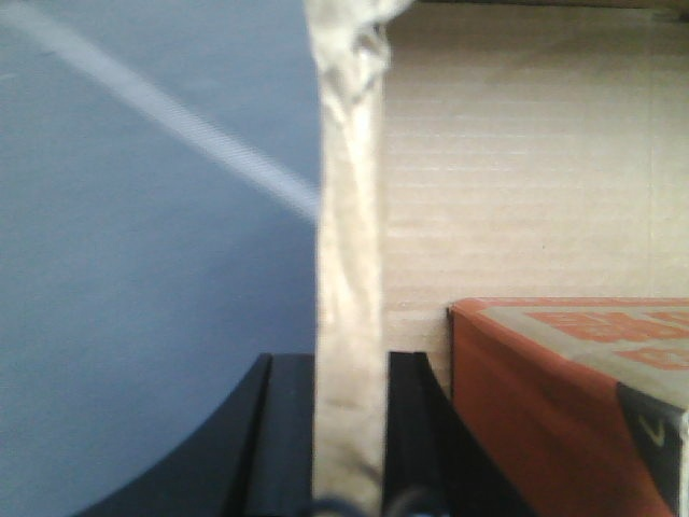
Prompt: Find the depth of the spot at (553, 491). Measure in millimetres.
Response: 158mm

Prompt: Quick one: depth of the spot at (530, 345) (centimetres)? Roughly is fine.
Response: 16cm

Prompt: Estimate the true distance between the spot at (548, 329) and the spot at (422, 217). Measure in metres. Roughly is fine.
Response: 0.09m

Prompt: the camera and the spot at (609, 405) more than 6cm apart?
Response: Yes

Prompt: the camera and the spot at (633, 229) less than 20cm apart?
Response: No

